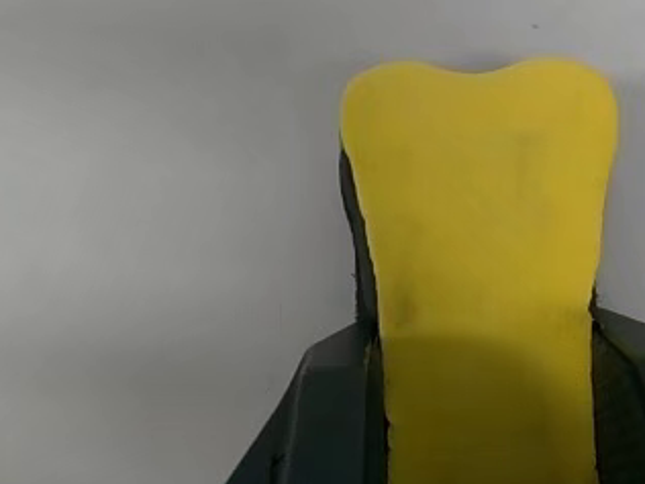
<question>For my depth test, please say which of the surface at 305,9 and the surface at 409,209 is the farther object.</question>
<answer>surface at 305,9</answer>
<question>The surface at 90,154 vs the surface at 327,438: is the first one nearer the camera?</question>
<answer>No</answer>
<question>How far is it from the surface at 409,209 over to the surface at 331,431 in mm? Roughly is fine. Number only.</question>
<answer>32</answer>
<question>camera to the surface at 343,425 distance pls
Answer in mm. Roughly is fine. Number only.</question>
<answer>71</answer>
